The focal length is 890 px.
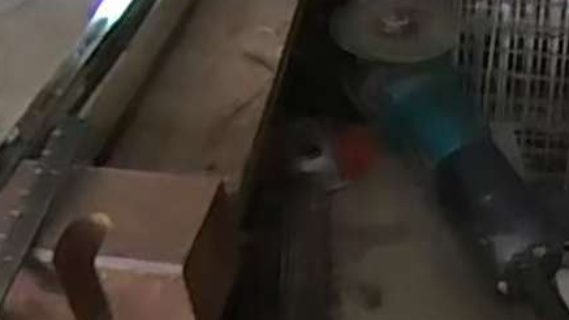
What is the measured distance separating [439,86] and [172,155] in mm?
261

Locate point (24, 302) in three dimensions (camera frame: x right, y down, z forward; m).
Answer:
(-0.124, 0.069, 0.449)

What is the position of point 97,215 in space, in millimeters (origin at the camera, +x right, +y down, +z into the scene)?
(-89, 27, 442)

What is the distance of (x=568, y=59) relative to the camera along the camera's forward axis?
148.8 centimetres

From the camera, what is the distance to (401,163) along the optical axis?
0.701 metres

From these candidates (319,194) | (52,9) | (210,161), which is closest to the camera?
(210,161)

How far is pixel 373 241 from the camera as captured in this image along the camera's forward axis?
65.6cm

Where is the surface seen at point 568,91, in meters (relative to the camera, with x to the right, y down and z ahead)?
(0.488, -0.118, 1.496)

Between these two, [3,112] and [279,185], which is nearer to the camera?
[3,112]

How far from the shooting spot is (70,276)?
0.433 metres

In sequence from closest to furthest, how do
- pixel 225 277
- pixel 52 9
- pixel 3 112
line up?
pixel 225 277
pixel 3 112
pixel 52 9

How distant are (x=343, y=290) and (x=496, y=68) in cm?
94.1

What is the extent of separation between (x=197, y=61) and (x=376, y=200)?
0.169m

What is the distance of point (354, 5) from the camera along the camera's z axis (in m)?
0.734

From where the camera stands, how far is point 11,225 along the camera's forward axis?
1.425 ft

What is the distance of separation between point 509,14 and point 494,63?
0.098 meters

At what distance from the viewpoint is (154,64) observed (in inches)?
25.25

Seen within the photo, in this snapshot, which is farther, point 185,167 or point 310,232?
point 310,232

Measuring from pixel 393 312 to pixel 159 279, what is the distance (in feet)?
0.773

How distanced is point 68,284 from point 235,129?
190 mm

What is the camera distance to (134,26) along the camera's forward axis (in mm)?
644

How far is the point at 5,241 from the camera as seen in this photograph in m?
0.429

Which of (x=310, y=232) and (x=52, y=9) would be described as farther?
(x=52, y=9)
